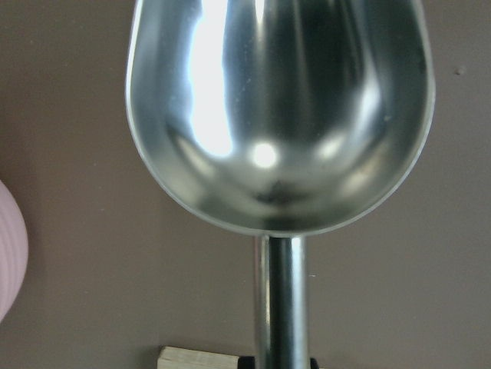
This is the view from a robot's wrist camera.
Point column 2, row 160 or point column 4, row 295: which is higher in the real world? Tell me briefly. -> Point column 4, row 295 is higher.
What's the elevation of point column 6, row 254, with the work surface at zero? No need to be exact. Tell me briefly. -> It's 9 cm up.
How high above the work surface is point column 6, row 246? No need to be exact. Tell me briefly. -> Its height is 9 cm.
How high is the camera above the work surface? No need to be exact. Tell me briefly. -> The camera is at 29 cm.
